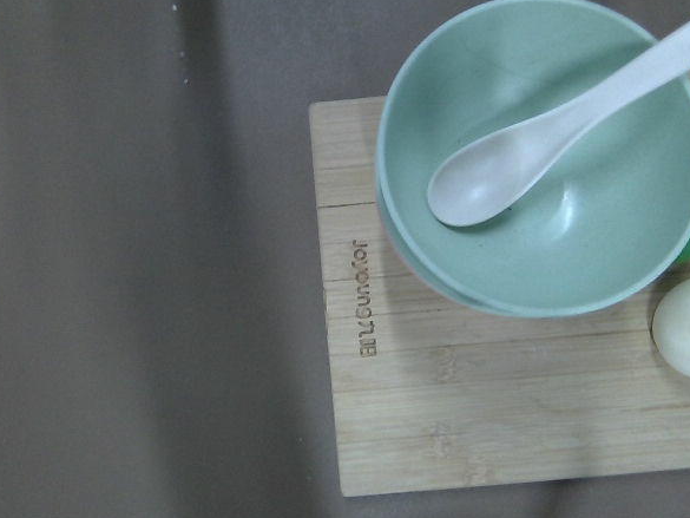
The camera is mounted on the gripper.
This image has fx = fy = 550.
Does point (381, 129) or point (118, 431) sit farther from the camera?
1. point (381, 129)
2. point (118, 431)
2.
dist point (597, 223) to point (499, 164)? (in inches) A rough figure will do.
2 in
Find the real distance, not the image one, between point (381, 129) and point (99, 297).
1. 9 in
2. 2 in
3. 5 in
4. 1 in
1.
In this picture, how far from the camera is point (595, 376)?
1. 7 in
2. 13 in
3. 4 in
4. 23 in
2.
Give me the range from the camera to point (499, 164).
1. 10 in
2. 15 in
1.
